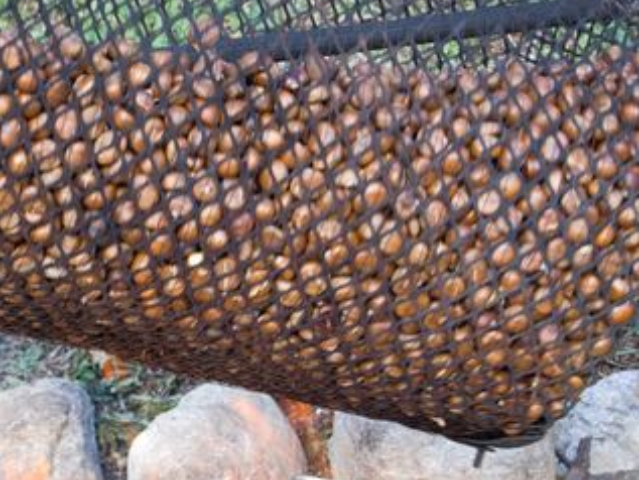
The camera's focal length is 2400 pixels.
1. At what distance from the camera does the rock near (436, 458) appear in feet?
8.4 ft or so.
